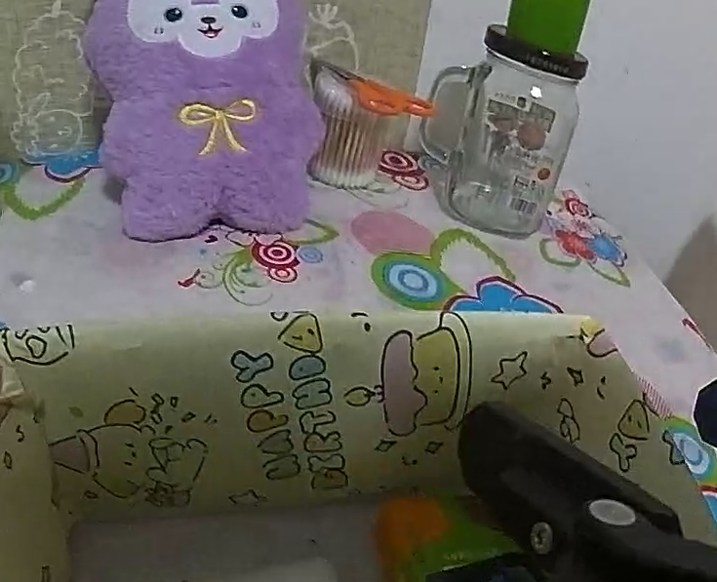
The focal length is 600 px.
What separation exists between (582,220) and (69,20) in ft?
1.420

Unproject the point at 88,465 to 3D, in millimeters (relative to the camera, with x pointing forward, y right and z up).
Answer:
(167, -83, -53)

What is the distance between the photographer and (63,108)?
0.412m

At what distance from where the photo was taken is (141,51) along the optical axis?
0.318 m

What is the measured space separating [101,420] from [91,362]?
0.022 metres

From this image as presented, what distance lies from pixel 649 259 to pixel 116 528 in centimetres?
73.0

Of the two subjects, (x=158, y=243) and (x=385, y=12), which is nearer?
(x=158, y=243)

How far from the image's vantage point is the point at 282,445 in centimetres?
18.2

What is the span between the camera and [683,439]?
308 mm

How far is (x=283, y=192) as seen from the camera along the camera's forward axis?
0.365 m

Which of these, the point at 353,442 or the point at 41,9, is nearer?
the point at 353,442

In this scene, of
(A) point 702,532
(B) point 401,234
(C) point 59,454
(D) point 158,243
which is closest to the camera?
(A) point 702,532

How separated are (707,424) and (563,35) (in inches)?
11.41

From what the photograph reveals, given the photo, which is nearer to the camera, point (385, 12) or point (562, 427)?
point (562, 427)

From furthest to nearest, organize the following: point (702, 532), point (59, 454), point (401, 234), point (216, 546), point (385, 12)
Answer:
point (385, 12) → point (401, 234) → point (216, 546) → point (59, 454) → point (702, 532)

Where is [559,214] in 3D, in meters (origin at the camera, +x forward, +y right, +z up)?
(0.491, 0.172, 0.068)

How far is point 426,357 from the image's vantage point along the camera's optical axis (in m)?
0.180

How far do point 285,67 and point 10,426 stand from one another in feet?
0.926

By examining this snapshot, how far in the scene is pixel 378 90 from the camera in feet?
1.310

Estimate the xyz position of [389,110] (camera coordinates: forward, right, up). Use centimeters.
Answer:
(37.8, 2.4, 11.7)

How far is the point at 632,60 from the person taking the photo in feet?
1.772

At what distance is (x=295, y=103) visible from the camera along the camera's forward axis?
0.361 meters

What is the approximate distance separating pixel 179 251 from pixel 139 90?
10.1 centimetres
